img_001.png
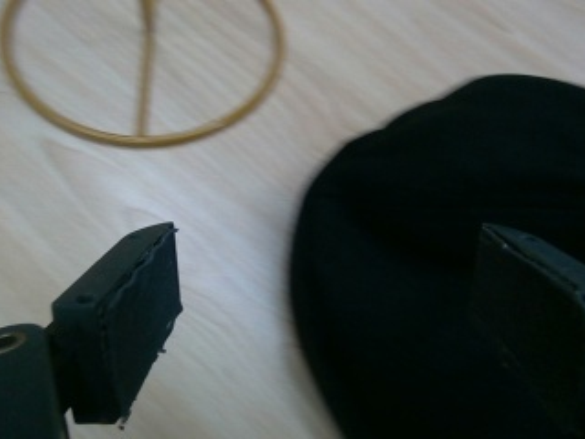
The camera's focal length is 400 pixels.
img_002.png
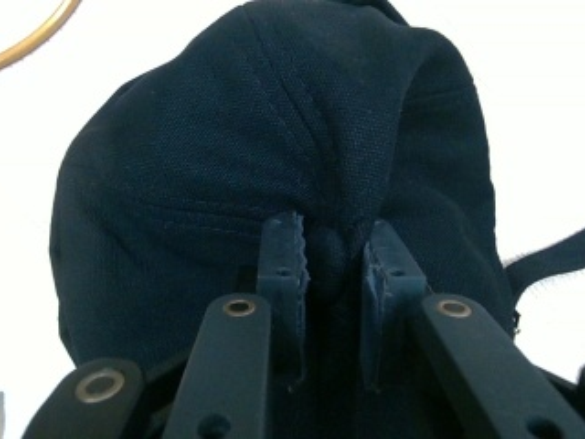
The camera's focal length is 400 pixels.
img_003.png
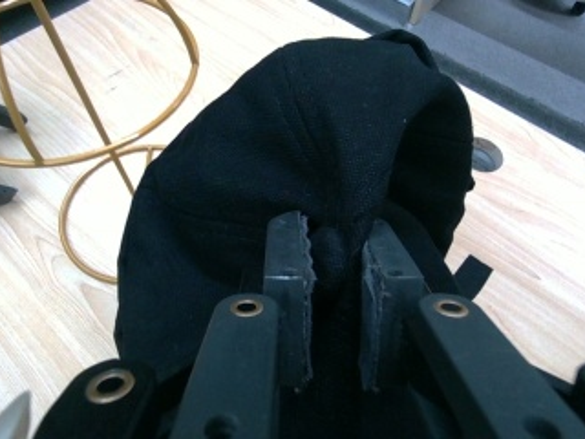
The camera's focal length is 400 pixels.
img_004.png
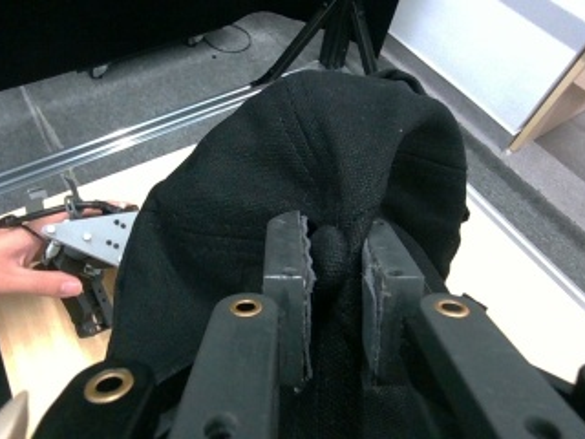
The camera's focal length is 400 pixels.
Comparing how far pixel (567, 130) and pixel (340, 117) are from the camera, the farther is pixel (567, 130).
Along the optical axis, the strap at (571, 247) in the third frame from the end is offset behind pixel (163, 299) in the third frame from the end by 3.3 inches.
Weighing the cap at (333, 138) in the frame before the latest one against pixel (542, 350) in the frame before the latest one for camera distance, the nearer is the cap at (333, 138) in the frame before the latest one.
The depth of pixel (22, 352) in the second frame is 6.8 inches.
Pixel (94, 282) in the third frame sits 14.0 inches from the camera.
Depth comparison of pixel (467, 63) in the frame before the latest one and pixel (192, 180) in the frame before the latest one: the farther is pixel (467, 63) in the frame before the latest one.
